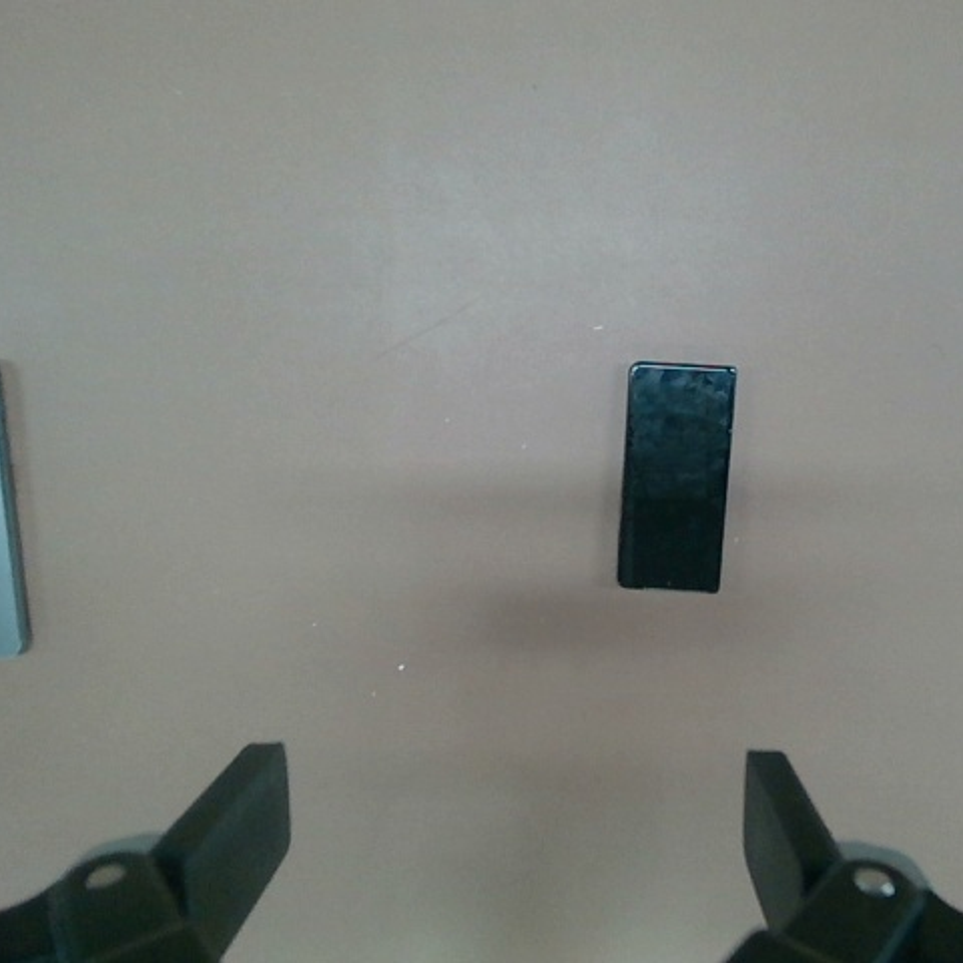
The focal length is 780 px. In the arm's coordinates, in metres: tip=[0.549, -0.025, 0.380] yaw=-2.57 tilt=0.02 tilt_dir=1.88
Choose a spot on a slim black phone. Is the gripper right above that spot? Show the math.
Slim black phone: pixel (677, 476)
Going straight down, the gripper lands at: (557, 495)
Error right in the image ≈ 0.082 m
Error up in the image ≈ 0.014 m
Image right, in the arm's axes = (cos(yaw), sin(yaw)) = (cos(-2.57), sin(-2.57)) = (-0.841, -0.541)
Image up, in the arm's axes = (-sin(yaw), cos(yaw)) = (0.541, -0.841)
Move = error right · image right + error up · image up = 0.082 · (-0.841, -0.541) + 0.014 · (0.541, -0.841) = (-0.061, -0.056) m
Target = tip + move = (0.549, -0.025) + (-0.061, -0.056) = (0.488, -0.081) m
Length of the move = √((-0.061)² + (-0.056)²) = 0.083 m
Lined up (within 0.02 m)? 0.083 ≥ 0.02, so no
